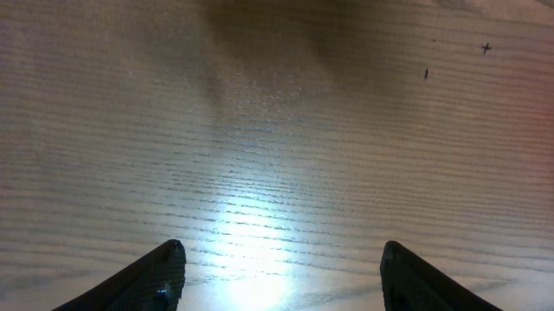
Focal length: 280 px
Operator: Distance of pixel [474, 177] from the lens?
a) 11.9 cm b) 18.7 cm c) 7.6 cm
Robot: b
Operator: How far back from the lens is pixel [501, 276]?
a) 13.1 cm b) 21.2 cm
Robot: b
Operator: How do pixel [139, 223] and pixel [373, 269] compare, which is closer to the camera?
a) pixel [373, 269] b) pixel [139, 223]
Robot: b
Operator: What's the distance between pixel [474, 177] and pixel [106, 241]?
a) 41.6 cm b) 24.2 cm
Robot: b
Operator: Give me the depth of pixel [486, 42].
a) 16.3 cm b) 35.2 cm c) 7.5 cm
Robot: a
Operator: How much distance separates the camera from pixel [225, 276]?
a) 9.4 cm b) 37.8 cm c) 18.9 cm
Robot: c
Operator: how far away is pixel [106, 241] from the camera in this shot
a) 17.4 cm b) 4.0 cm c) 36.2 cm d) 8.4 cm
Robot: a
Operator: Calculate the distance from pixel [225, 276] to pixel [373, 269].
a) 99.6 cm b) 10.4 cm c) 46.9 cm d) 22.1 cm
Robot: b
